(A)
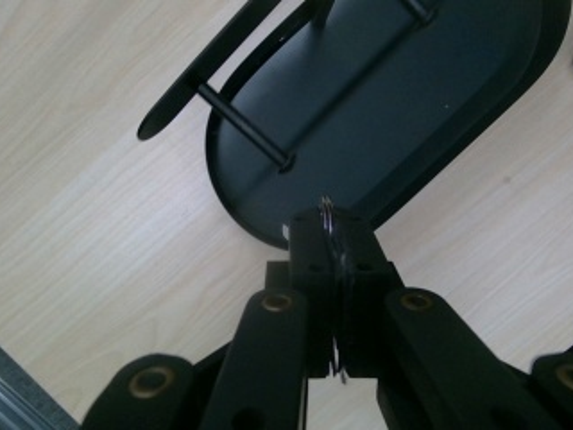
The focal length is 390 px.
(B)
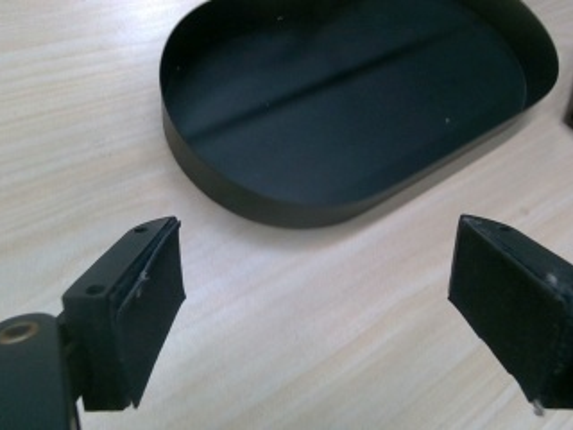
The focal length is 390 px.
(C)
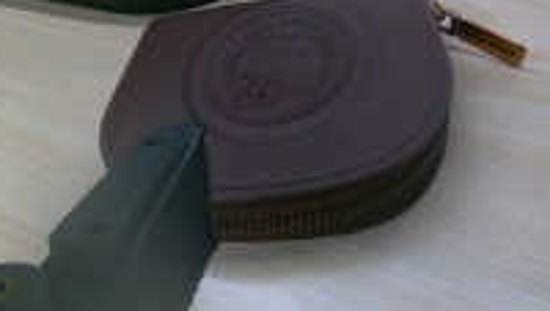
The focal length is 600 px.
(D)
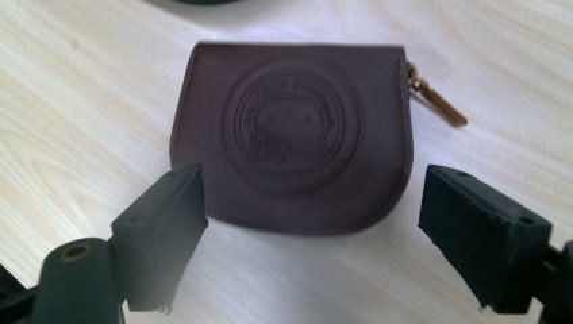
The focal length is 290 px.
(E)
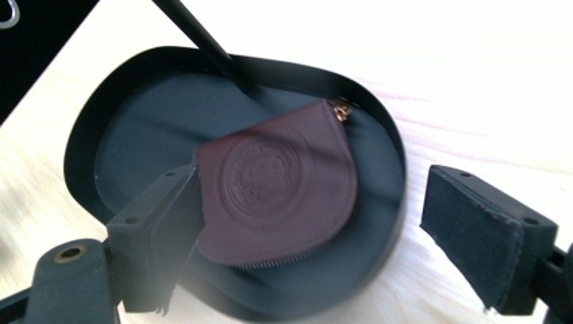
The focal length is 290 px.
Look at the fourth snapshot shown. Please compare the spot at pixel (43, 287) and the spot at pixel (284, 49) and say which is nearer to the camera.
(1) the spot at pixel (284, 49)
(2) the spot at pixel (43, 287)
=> (2)
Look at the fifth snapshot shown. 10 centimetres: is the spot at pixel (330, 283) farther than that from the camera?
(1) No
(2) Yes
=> (2)
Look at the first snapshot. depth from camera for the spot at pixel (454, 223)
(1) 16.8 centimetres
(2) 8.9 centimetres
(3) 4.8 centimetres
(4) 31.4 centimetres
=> (4)
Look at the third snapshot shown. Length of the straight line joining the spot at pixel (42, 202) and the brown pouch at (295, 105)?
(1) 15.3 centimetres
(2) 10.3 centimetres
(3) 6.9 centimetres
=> (2)
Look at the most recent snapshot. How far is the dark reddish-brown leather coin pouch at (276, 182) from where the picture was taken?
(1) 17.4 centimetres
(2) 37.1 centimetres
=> (1)
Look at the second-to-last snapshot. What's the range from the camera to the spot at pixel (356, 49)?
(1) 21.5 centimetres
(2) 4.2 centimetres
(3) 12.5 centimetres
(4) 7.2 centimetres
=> (3)
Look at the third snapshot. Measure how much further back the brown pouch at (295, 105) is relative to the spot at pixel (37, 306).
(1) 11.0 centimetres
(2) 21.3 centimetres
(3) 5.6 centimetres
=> (1)
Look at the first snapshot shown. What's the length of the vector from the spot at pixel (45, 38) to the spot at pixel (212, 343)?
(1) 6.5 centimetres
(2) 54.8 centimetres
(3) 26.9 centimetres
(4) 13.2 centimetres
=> (3)
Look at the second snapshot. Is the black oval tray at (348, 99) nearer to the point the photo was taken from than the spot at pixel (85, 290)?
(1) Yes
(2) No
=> (2)
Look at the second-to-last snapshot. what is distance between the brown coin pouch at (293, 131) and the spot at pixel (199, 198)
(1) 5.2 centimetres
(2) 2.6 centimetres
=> (1)
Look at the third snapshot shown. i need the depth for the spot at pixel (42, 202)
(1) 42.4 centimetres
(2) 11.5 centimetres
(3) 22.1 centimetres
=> (3)
